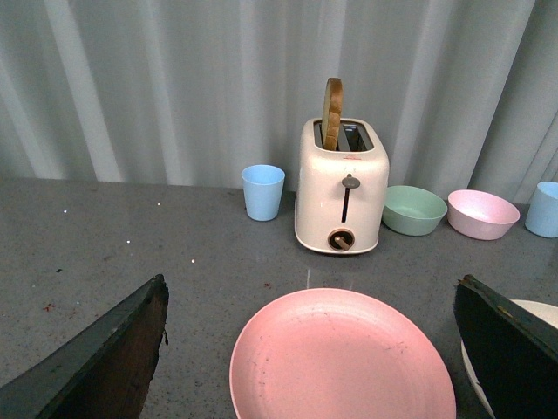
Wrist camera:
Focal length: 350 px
Camera-to-pink plate near 340,358 range?

402 millimetres

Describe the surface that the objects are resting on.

They rest on a dark grey, speckled surface with some small marks and scuffs.

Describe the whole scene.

A cream toaster with a slice of toast sticking out of it stands on a dark grey surface in front of a pale grey curtain. Blue cups, a green bowl and a pink bowl are lined up on either side of it, with a pink plate in the foreground and part of a cream dish at the right. Dark gripper fingers reach in from the lower left and right edges.

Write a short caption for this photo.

A cream toaster with a slice of bread stands among pastel cups, bowls and plates.

